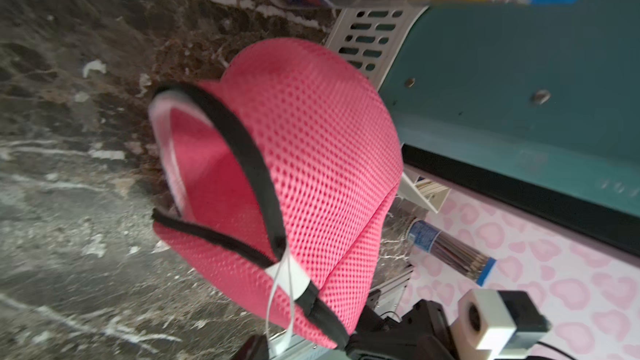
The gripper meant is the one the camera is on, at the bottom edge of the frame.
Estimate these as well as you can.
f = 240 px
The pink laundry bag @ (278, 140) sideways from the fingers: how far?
1.0 inches to the left, approximately.
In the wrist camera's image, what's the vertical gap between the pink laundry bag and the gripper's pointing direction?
Target offset 2.6 inches up.
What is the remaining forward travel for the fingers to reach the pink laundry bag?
1.6 inches in the pointing direction.
